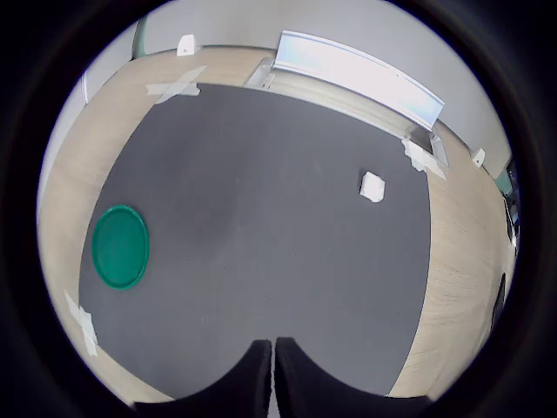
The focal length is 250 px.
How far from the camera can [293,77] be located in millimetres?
339

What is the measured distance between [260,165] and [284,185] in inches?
1.24

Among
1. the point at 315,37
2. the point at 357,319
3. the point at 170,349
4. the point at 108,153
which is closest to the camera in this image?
the point at 170,349

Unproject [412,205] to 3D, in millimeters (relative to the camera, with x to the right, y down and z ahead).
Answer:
(154, -13, 250)

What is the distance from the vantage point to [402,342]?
0.612 feet

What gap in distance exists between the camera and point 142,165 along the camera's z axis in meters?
0.22

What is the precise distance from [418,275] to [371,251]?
71 mm

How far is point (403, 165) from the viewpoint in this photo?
27.1 centimetres

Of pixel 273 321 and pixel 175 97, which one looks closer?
pixel 273 321

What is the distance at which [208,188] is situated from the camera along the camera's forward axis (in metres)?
0.22

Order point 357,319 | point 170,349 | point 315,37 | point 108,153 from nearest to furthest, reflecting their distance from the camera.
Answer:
point 170,349
point 357,319
point 108,153
point 315,37

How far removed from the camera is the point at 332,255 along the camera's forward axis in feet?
0.70

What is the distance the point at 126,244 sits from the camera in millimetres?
185

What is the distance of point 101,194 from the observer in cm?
19.9

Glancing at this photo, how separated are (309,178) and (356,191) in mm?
51

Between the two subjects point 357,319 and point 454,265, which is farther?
point 454,265

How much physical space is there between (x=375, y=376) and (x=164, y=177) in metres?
0.30

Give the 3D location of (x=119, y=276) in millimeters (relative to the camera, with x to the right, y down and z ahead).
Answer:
(-154, 58, 172)

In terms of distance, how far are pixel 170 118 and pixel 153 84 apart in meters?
0.13

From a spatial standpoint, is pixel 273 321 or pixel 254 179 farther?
pixel 254 179

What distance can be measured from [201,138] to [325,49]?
238 mm

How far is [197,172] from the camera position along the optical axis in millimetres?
225

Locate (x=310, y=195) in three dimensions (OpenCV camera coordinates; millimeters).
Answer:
(27, -19, 233)
